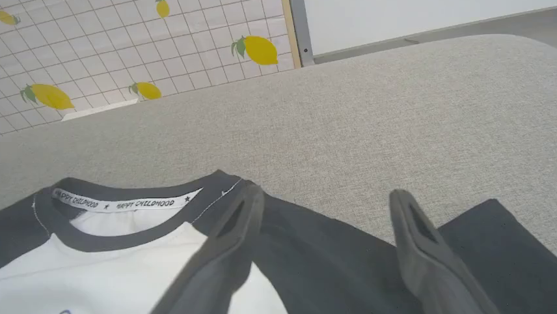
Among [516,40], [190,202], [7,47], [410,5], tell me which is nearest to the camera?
[190,202]

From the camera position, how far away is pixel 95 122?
41.4 centimetres

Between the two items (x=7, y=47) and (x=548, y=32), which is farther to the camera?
(x=548, y=32)

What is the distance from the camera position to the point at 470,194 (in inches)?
8.25

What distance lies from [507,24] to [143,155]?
136.8 cm

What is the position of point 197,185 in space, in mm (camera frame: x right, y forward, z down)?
(-64, 266, 23)

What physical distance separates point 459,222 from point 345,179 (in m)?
0.085

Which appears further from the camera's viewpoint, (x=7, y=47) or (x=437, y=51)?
(x=7, y=47)

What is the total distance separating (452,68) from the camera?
34.9 centimetres

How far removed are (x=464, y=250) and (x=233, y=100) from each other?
288 millimetres

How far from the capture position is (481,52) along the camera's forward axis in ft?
1.204

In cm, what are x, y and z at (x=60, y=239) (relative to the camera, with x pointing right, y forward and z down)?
(-16.5, 25.6, 6.3)

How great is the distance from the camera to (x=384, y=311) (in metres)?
0.161

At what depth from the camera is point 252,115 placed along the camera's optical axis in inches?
13.48

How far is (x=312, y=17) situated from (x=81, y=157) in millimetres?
856

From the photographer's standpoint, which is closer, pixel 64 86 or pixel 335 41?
pixel 64 86

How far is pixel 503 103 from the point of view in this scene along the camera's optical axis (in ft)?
0.914

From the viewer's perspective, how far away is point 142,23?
828 millimetres

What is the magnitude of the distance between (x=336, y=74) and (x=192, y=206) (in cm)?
23.7

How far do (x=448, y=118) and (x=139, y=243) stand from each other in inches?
10.66

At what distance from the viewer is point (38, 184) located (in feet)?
1.073

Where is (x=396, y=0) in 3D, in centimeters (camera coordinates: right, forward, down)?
(37.7, 99.7, -49.8)

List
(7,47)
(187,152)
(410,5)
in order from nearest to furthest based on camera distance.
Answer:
(187,152) < (7,47) < (410,5)
